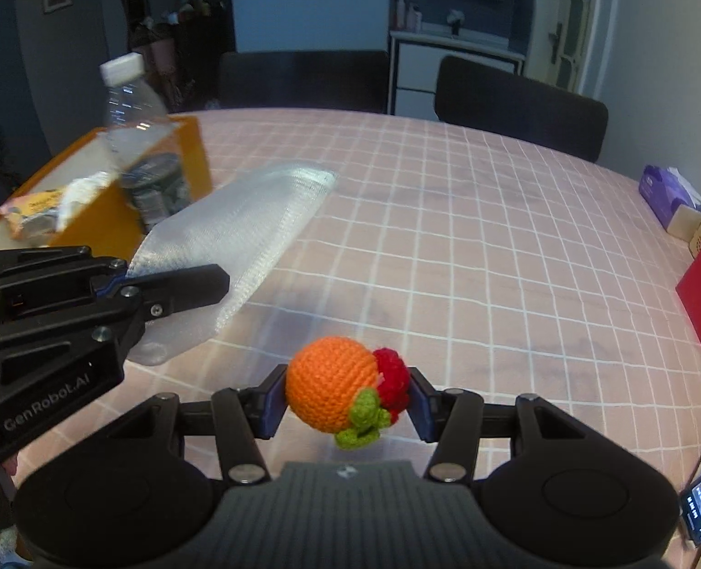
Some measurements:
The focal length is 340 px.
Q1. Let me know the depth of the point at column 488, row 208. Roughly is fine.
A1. 0.41 m

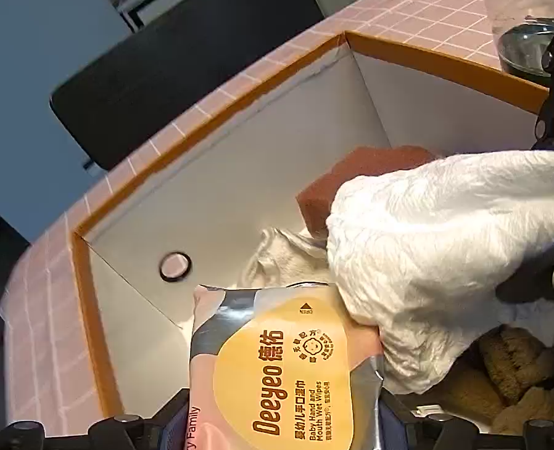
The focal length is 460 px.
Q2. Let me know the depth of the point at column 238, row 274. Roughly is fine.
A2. 0.32 m

